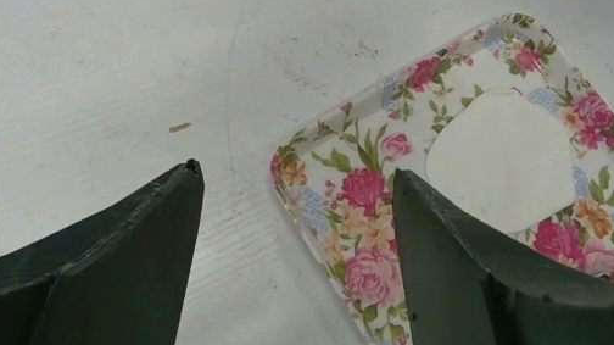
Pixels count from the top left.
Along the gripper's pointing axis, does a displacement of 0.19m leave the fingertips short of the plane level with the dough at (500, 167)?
No.

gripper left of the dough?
Yes.

